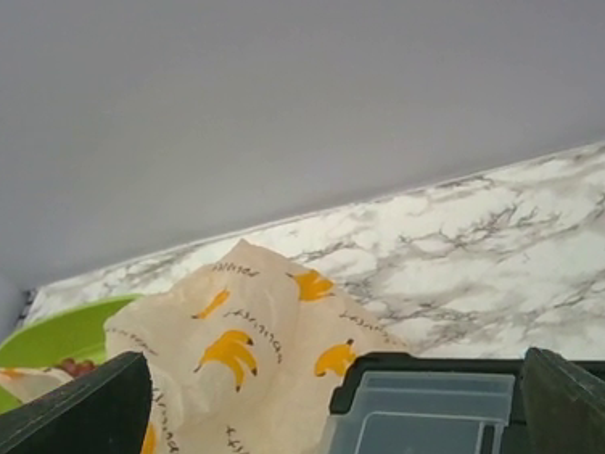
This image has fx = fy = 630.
[request] Depth reading at the spot at pixel column 588, row 424?
[reply] 10.1 cm
[request] Is the spot at pixel column 411, row 268 less than 40 cm from the camera? Return a boolean.
[reply] False
[request] How far does the camera sit from the spot at pixel column 403, row 375?
[reply] 41.0 cm
[request] I need the depth offset of the spot at pixel column 152, row 82 relative to the spot at pixel column 296, row 417, please.
[reply] 29.3 cm
[request] Estimate depth: the spot at pixel column 581, row 417.
[reply] 10.5 cm
[request] What's the depth of the spot at pixel column 349, row 31 in this frame?
[reply] 72.3 cm
[request] The spot at pixel column 581, row 417 from the spot at pixel column 588, row 424, distance?
[reply] 0.4 cm
